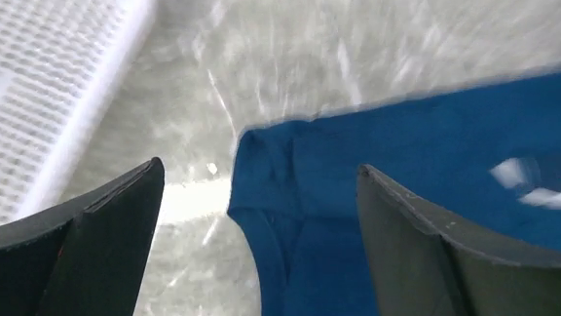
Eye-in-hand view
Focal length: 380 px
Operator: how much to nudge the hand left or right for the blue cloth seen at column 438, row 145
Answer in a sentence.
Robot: Compared with the fingertips, the blue cloth seen at column 438, row 145 sits off to the side by 0.156m to the right.
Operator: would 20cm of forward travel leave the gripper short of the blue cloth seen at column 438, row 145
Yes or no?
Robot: no
